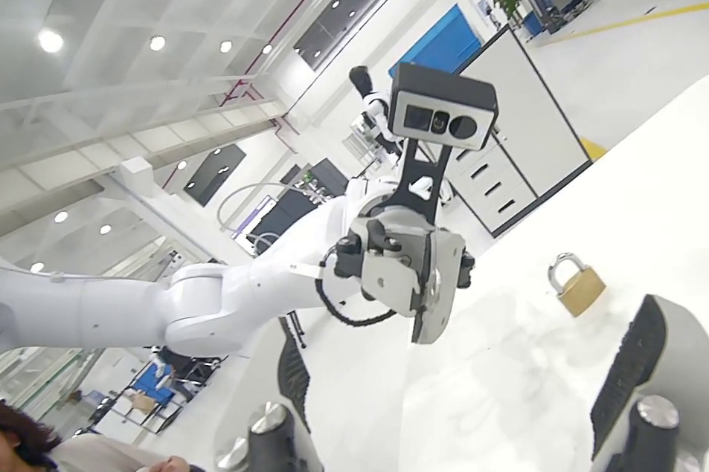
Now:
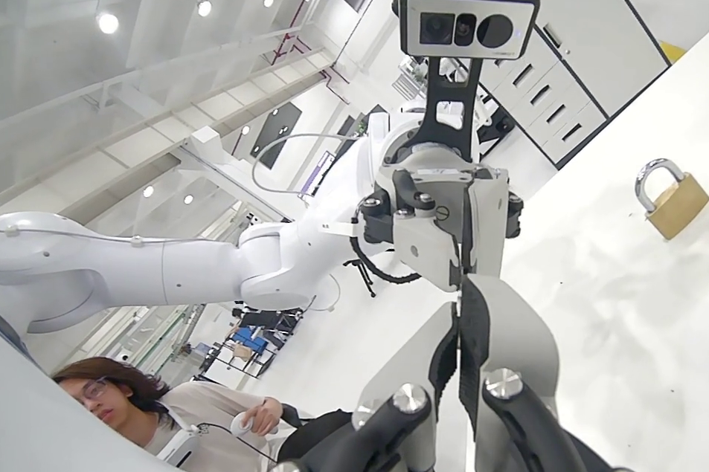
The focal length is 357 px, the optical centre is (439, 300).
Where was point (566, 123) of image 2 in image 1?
[501, 198]
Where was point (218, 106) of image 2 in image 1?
[155, 139]
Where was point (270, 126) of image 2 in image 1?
[209, 165]
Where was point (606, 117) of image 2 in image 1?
[536, 196]
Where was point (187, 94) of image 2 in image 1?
[124, 123]
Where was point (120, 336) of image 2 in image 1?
[1, 376]
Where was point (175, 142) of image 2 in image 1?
[102, 169]
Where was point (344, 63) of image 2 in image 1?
[296, 115]
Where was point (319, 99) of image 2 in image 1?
[266, 145]
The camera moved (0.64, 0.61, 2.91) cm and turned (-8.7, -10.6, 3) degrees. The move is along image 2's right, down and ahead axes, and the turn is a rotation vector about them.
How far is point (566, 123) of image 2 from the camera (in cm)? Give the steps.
In image 1: (501, 198)
Lens distortion: small
Corrected for the turn = (501, 198) rotated by (8.7, 10.6, -3) degrees = (571, 123)
Shift in x = 571 - 566 = 5 px, too small to triangulate
Depth by eye ~ 209.3 cm
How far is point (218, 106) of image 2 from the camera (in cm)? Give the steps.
In image 1: (155, 139)
Lens distortion: too large to triangulate
Depth by eye ~ 467.7 cm
